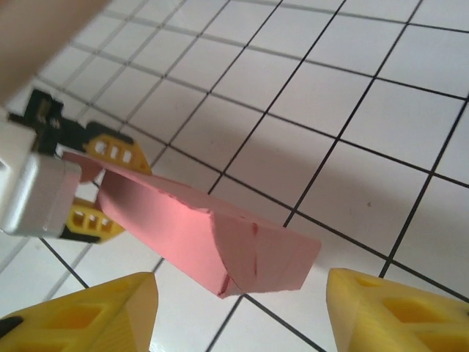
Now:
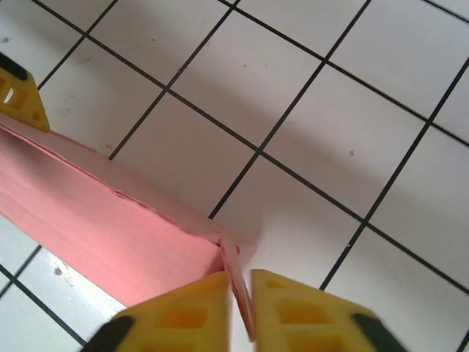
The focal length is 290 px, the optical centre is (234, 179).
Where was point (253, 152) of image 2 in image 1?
[290, 211]
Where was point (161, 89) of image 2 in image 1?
[219, 174]
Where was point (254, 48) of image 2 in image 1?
[283, 137]
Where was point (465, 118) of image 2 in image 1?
[464, 166]
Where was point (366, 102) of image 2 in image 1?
[375, 164]
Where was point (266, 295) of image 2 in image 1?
on the gripper
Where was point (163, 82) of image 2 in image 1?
[220, 169]
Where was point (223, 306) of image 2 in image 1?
on the gripper
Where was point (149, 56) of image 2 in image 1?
[210, 152]
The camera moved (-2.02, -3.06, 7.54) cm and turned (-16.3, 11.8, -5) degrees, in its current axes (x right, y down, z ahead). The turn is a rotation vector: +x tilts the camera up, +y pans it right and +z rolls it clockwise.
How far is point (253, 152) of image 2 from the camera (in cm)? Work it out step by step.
Same point in image 1: (290, 211)
Lens distortion: small
Corrected for the turn = (290, 211) rotated by (16.3, -11.8, 5) degrees = (230, 130)
Parallax in x = 230 - 253 = -23 px
Pixels from centre = 230 - 234 = -4 px
Depth = (focal length * move right - pixels from centre * move ahead) / parallax = (290 * (-2.02) - (-4) * 7.54) / (-23) = (-585.8 - (-30.16)) / (-23) = -555.64 / (-23) = 24.2 cm
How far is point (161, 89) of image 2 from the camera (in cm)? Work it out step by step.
Same point in image 1: (219, 174)
Lens distortion: small
Corrected for the turn = (219, 174) rotated by (16.3, -11.8, 5) degrees = (159, 83)
Parallax in y = 83 - 89 = -6 px, too small to triangulate
Estimated depth ~ 25.6 cm
